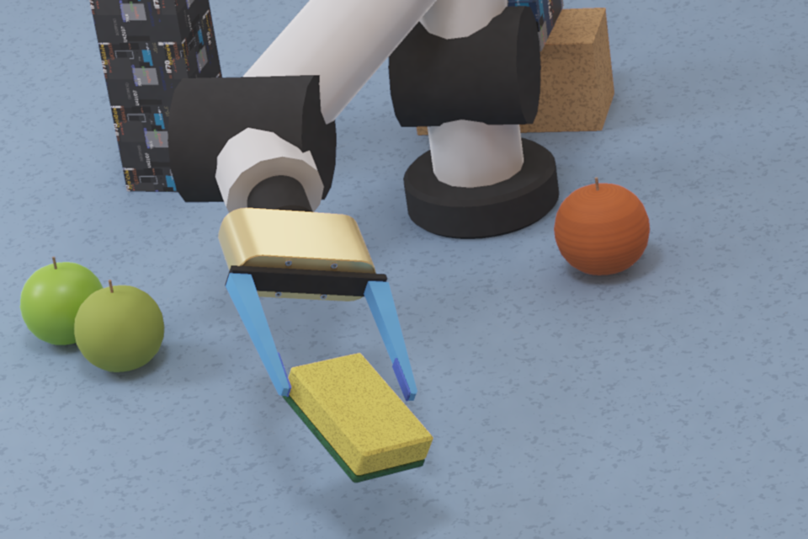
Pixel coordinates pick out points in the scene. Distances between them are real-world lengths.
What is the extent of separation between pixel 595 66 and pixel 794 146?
0.587 feet

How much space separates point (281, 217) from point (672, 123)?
0.501 meters

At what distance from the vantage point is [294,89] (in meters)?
2.075

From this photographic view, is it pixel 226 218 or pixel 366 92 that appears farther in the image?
pixel 366 92

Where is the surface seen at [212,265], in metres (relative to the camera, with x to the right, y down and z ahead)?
(-0.153, -0.003, 2.275)

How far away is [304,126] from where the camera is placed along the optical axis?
2.065 m

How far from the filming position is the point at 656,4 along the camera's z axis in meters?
2.619

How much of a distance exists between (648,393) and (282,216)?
0.945 feet

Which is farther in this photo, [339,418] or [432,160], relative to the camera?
[432,160]

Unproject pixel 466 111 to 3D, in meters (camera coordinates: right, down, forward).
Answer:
(0.049, -0.123, 2.219)

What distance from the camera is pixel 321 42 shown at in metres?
2.114

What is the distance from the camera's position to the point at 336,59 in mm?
2114

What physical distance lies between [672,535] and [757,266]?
362 millimetres

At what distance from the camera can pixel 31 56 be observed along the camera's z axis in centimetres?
270.5

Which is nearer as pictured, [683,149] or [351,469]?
[351,469]

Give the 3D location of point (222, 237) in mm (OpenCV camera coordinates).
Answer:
(-128, -22, 2009)

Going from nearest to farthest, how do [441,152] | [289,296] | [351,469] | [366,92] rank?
1. [351,469]
2. [289,296]
3. [441,152]
4. [366,92]

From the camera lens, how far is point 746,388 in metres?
2.004

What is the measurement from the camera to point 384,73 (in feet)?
8.406

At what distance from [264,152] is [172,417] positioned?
0.205 meters

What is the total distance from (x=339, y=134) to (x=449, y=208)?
24.5 centimetres

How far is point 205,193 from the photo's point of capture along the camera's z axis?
2101mm

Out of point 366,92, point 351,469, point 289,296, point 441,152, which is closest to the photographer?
point 351,469
